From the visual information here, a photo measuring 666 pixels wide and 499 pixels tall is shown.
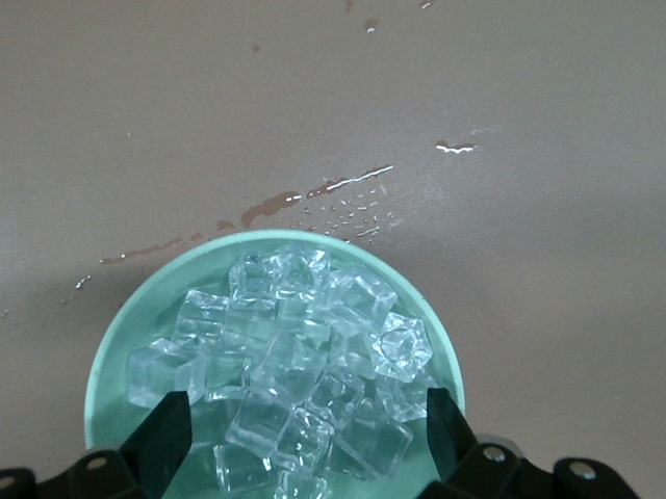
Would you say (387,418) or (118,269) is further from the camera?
(118,269)

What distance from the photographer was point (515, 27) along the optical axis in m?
0.197

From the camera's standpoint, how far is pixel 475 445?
0.112m

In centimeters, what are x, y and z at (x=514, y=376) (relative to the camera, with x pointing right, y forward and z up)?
(9.0, 20.2, -6.4)

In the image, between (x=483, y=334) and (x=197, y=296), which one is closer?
(x=197, y=296)

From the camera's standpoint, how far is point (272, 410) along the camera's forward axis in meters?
0.163

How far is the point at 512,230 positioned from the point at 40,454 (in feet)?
0.834

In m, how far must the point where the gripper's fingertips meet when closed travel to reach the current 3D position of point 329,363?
0.016

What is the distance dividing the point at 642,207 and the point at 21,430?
0.325 metres

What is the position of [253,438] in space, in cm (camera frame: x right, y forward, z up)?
(-3.3, 16.2, -7.6)

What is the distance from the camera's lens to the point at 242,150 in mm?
192

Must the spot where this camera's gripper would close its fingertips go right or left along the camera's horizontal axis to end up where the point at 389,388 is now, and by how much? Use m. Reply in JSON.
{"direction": "right", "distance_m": 0.033}

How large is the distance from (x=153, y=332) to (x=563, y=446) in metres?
0.206

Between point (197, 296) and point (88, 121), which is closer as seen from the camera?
point (197, 296)

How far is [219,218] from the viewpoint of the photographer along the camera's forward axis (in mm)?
193

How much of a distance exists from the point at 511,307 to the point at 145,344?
168 mm

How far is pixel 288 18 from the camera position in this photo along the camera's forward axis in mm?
191

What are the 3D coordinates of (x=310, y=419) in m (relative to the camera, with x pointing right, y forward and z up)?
(-0.010, 0.163, -0.069)

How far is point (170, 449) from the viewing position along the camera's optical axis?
13.1 centimetres

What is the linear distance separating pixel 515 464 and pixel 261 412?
99mm

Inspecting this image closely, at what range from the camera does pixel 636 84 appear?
200 millimetres

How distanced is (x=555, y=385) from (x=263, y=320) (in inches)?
5.98

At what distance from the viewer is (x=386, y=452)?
0.162m

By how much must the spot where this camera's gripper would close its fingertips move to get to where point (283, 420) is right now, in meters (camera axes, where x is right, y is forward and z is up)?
(-0.010, -0.001, -0.009)

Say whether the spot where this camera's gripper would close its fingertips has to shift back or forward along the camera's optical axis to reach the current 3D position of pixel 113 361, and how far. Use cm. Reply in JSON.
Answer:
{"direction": "back", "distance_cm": 2.0}
